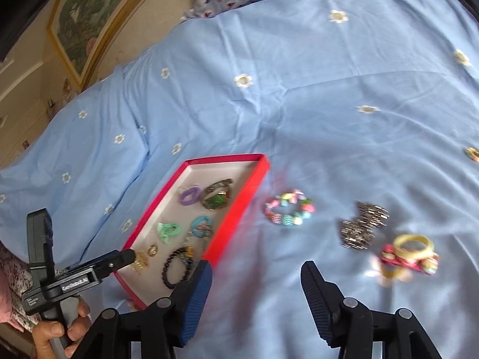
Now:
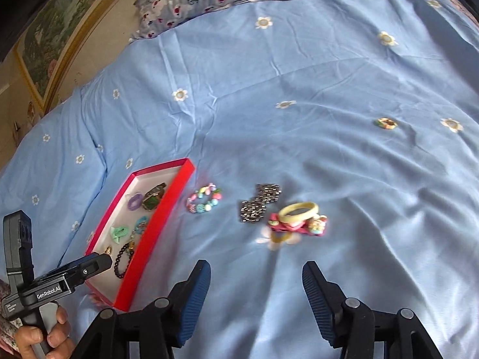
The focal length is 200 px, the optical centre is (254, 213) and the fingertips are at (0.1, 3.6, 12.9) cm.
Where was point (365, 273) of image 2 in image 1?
[465, 317]
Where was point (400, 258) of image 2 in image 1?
out of view
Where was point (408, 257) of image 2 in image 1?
out of view
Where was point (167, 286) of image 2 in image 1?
[249, 318]
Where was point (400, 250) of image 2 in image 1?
out of view
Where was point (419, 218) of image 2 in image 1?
out of view
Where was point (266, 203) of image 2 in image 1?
[371, 228]
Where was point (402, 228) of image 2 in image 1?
out of view
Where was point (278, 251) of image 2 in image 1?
[391, 289]
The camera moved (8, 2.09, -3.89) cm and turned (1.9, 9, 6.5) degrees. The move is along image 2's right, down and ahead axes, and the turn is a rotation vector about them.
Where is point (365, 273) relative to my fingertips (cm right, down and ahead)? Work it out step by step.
In image 1: (465, 317)
Lens distortion: too large to triangulate
Estimated depth ~ 13.0 cm
Right of the camera ~ 8.4 cm
Down from the camera ~ 4.6 cm
Offset = (right, down, depth) - fingertips = (8.4, 4.6, 13.0) - (0.1, 3.6, 12.9) = (8.3, 1.0, 0.1) cm
Between the fingers? no
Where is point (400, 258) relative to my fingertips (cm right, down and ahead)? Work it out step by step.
In image 1: out of view, so can't triangulate
Estimated depth ~ 11.8 cm
Right of the camera ~ 11.0 cm
Down from the camera ~ 3.4 cm
Offset = (right, down, depth) - fingertips = (11.0, 3.4, 11.8) - (0.1, 3.6, 12.9) = (10.9, -0.2, -1.1) cm
Between the fingers? no
